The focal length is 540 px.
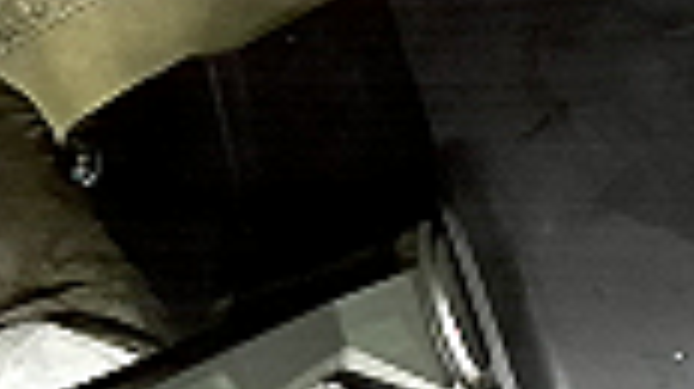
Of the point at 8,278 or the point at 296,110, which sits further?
the point at 296,110

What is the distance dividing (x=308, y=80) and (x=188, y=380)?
0.349 meters

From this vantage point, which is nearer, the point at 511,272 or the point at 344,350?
the point at 344,350

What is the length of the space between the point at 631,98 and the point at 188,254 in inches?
15.62

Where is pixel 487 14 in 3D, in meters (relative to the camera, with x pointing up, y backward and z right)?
(0.136, -0.406, 0.107)

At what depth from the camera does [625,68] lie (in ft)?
1.184

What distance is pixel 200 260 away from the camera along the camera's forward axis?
512 mm

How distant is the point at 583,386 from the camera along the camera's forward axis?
0.351 metres

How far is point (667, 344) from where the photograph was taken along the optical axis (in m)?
0.334

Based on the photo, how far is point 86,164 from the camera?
0.573 m

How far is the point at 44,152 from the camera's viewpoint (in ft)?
1.186

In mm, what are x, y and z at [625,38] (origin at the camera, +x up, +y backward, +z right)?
(108, -363, 192)

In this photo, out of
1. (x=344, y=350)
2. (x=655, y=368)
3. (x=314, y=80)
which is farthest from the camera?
(x=314, y=80)

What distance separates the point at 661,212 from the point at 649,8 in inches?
5.49

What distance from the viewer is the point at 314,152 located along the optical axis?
18.25 inches

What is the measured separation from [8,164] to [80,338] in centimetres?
12.1

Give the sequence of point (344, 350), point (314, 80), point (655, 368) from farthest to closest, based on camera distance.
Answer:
1. point (314, 80)
2. point (655, 368)
3. point (344, 350)

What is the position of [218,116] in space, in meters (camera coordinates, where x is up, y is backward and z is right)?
(0.073, -0.523, -0.120)

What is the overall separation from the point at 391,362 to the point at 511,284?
0.136 meters

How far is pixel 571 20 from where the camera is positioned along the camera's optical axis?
379 millimetres

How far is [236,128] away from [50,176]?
184 mm

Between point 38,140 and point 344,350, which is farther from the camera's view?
point 38,140

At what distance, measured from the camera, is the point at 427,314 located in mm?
314
